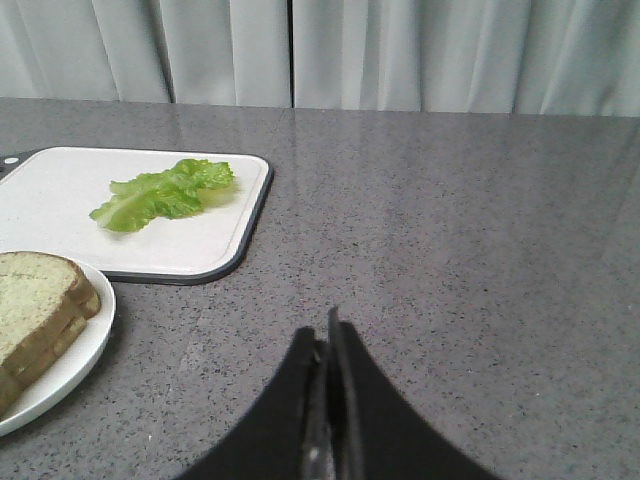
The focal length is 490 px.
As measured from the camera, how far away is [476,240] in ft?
1.602

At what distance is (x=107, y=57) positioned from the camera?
77.3 cm

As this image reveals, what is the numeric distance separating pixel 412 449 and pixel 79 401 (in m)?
0.332

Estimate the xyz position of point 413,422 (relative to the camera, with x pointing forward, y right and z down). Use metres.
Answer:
(0.074, 0.014, 0.029)

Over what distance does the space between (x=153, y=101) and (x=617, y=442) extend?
755 mm

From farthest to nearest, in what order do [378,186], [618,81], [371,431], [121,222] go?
[618,81] > [378,186] > [121,222] > [371,431]

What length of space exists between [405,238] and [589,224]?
0.193m

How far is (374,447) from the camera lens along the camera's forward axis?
67 millimetres

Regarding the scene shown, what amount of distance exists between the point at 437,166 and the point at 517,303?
0.252 metres

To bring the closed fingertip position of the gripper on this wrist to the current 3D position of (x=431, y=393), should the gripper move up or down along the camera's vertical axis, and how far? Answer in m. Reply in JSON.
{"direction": "down", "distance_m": 0.081}

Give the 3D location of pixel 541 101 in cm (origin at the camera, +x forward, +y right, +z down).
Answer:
(75.6, 34.2, -19.3)

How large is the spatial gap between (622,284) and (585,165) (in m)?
0.237

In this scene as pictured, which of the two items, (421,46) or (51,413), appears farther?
(421,46)

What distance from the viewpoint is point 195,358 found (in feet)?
1.200

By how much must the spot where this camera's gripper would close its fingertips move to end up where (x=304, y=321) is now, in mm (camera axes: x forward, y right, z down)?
(280, -13, 43)

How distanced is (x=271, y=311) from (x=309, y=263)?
71mm

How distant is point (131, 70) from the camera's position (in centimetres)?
77.8

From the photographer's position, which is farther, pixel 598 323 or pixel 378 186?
pixel 378 186

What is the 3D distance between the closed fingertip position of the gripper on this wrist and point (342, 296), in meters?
0.307

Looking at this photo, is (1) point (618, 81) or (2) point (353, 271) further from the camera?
(1) point (618, 81)

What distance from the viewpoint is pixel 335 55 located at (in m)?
0.753

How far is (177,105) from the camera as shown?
2.621 feet

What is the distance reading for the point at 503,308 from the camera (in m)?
0.409

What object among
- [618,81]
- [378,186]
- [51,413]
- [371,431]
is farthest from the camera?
[618,81]

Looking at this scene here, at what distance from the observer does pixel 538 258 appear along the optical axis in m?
0.464

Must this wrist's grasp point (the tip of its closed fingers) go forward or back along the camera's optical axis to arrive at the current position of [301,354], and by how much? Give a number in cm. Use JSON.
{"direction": "back", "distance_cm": 2.0}

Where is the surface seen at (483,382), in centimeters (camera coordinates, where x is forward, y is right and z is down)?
(34.8, 11.7, 10.8)
